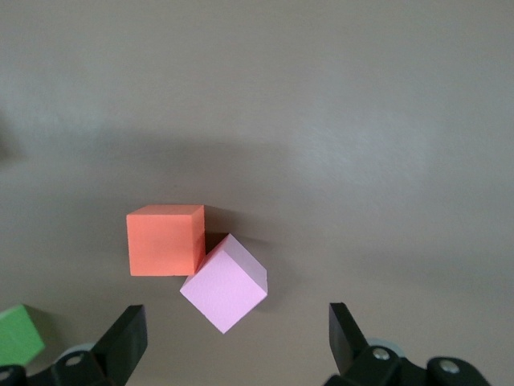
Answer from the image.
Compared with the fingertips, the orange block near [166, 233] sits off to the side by 7.4 cm to the left.
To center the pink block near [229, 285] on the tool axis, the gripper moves 1.6 cm to the left and 4.0 cm down.
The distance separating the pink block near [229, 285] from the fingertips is 13.0 cm.
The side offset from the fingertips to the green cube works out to 25.6 cm to the left.
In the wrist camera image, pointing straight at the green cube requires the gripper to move down.
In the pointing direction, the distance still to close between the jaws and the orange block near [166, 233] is 12.8 cm.
